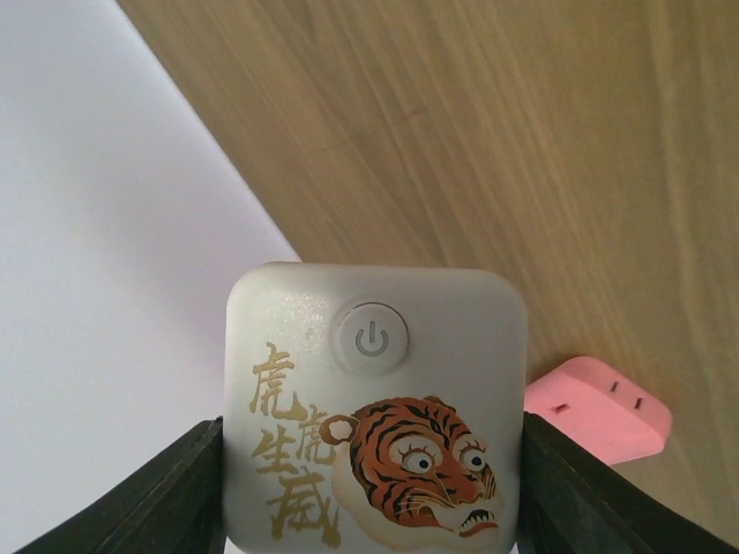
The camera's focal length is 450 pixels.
Input: I want to know how far the point at x=172, y=42 is from the camera. No need to be exact. Tell me briefly.
Output: I'd estimate 25 centimetres.
Input: Camera-wise, the point at x=256, y=185 or the point at x=666, y=380, which is closer? Tell me briefly.
Output: The point at x=666, y=380.
Input: how far the point at x=149, y=73 from the point at x=666, y=380
No need to be exact. Tell me briefly.
Output: Approximately 33 centimetres.
Input: Find the depth of the point at x=121, y=114. No need to be exact. Tell me briefly.
Output: 27 centimetres from the camera.
Input: Let me know the depth of the point at x=244, y=69. No need to be exact. Tell me briefly.
Output: Somewhere near 23 centimetres.
